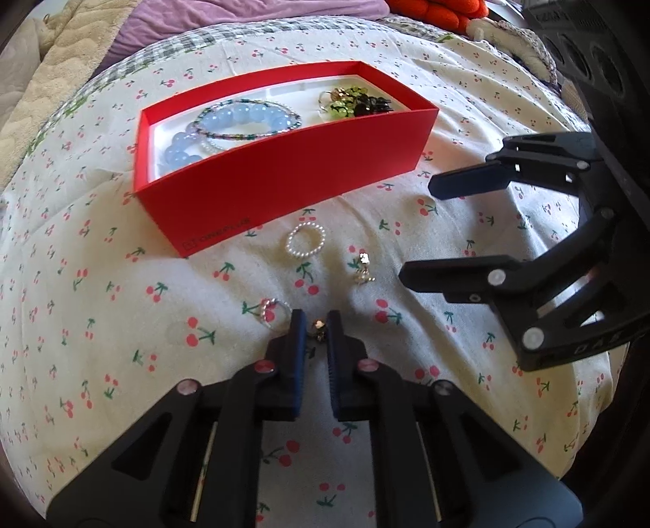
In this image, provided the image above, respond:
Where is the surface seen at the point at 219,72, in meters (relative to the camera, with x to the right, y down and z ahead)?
(-0.118, -0.228, 0.233)

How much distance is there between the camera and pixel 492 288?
0.241 ft

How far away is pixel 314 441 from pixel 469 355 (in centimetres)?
9.1

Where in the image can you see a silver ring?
(271, 310)

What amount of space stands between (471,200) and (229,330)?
181 mm

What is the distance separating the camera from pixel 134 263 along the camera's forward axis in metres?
0.117

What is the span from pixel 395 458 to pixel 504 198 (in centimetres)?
18.2

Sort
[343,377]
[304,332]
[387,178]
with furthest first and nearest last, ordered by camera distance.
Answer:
[387,178]
[304,332]
[343,377]

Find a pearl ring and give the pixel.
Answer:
(305,240)

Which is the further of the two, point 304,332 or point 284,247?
point 284,247

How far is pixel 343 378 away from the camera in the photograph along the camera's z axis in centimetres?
7.5

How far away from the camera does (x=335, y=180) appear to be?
0.468 ft

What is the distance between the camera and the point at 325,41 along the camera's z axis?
0.274 m

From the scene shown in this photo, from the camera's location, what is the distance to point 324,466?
0.270ft

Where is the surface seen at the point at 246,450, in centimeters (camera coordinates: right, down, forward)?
(-1.6, 4.6, 4.4)

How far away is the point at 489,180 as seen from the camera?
4.71 inches

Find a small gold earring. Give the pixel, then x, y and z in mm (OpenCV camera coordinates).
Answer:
[318, 326], at (2, 33, 116)

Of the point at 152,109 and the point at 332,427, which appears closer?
the point at 332,427

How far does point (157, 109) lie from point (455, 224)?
21.7cm

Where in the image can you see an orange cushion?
(439, 8)

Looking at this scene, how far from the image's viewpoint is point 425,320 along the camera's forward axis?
0.393ft

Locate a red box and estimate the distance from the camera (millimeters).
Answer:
(284, 178), 122 millimeters
